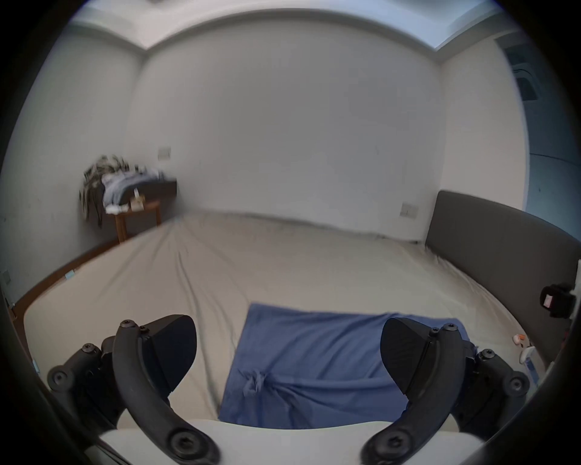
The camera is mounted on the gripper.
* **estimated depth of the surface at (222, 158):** 120.6cm
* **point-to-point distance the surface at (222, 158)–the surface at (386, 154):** 126.1cm
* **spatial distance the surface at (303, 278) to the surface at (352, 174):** 90.8cm
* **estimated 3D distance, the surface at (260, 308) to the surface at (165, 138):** 169.3cm
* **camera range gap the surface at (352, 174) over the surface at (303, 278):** 54.7cm
